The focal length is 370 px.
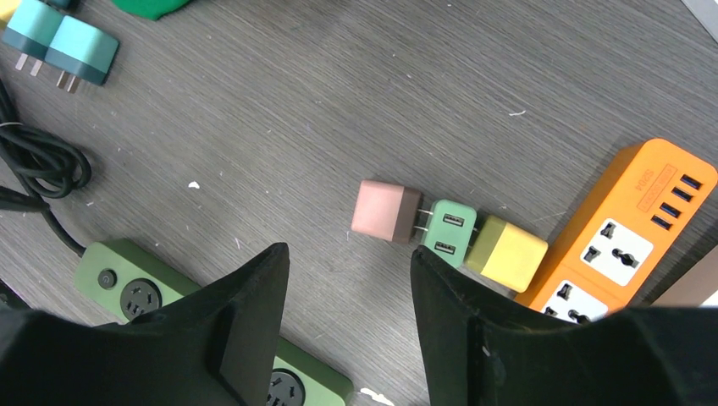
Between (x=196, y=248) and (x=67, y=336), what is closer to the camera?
(x=67, y=336)

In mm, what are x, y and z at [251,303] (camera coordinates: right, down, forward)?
(-27, 25, 95)

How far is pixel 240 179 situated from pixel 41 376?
0.935ft

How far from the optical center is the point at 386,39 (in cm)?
29.5

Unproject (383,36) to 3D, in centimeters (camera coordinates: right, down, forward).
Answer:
(2.4, -13.8, 29.5)

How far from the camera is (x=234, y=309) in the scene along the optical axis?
0.084m

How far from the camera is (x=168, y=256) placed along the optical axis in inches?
12.61

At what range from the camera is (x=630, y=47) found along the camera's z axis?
0.873ft

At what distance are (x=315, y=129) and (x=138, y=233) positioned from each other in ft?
0.606

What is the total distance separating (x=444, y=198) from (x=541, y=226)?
74 mm

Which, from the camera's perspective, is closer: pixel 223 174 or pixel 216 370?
pixel 216 370

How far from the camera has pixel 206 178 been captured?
1.038ft

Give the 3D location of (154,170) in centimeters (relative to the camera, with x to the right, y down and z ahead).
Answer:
(-17.8, -3.3, 32.4)

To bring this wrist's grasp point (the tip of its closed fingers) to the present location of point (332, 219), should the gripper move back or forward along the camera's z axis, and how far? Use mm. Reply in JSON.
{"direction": "forward", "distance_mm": 148}

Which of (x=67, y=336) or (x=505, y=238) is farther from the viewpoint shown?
(x=505, y=238)

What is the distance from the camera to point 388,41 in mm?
295

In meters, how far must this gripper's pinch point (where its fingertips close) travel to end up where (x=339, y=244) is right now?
0.148

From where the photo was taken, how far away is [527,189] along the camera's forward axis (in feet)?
0.902

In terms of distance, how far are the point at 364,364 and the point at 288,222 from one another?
0.425ft

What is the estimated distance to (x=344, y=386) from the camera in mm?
281

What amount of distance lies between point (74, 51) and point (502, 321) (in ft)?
1.279

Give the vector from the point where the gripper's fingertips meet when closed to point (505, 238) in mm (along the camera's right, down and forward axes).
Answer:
(106, 3, 99)

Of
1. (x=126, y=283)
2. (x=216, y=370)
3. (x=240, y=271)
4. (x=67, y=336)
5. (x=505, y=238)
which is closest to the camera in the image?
(x=67, y=336)

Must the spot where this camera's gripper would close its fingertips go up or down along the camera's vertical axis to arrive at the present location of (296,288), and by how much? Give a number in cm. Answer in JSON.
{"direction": "down", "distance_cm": 4.9}

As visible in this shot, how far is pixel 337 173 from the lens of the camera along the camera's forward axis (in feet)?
0.979

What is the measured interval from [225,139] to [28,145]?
17.6 cm

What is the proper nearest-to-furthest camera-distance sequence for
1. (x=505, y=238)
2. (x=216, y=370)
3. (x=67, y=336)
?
(x=67, y=336)
(x=216, y=370)
(x=505, y=238)
